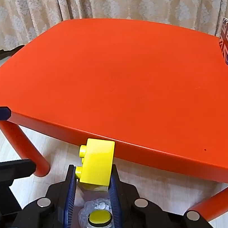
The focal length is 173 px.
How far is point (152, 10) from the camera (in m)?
1.02
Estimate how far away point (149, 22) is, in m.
0.52
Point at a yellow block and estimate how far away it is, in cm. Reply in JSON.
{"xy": [98, 165], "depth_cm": 11.2}
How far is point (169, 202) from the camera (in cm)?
59.2
